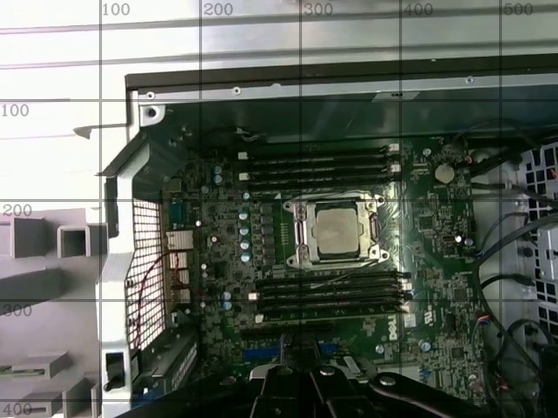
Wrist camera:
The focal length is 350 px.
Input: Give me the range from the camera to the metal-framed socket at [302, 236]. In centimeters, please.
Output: approximately 34.0 cm
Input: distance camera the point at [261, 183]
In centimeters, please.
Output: approximately 34.5 cm
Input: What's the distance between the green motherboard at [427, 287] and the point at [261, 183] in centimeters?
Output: approximately 19.7 cm
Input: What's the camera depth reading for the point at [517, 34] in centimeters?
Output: approximately 37.9 cm
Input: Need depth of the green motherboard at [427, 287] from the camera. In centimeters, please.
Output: approximately 34.6 cm
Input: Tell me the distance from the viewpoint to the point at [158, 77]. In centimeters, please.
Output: approximately 19.7 cm
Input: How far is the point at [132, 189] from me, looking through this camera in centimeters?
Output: approximately 21.1 cm
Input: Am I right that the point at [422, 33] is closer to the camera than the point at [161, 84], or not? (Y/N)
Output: N
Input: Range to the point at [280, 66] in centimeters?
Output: approximately 19.9 cm
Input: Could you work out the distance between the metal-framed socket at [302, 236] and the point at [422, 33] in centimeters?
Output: approximately 26.4 cm
